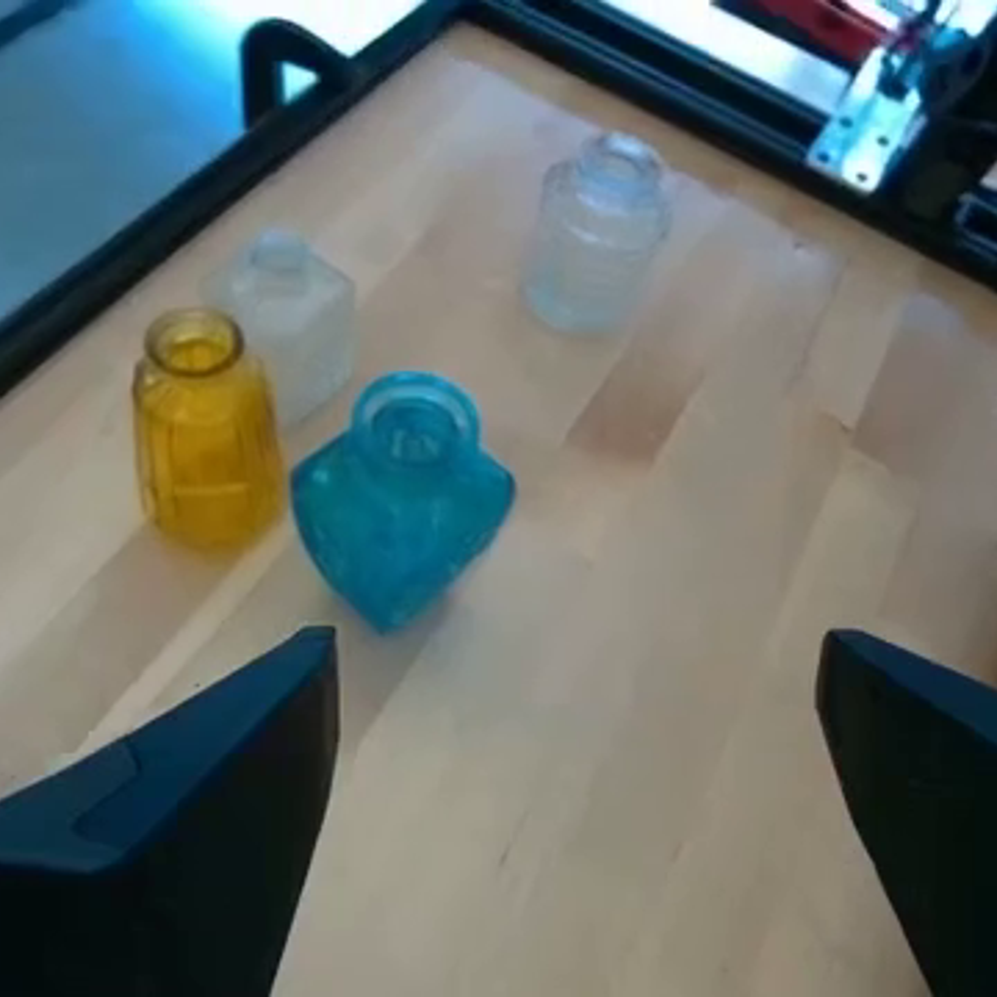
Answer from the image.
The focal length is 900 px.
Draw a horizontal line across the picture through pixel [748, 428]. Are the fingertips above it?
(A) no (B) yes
(A) no

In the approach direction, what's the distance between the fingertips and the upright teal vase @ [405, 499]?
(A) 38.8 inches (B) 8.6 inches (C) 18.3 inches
(B) 8.6 inches

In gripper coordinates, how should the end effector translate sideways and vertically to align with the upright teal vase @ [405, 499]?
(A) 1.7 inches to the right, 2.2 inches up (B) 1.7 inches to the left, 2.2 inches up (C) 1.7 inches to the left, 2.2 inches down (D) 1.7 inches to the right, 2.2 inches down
(C) 1.7 inches to the left, 2.2 inches down

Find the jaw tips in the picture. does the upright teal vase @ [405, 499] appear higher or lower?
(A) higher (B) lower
(A) higher

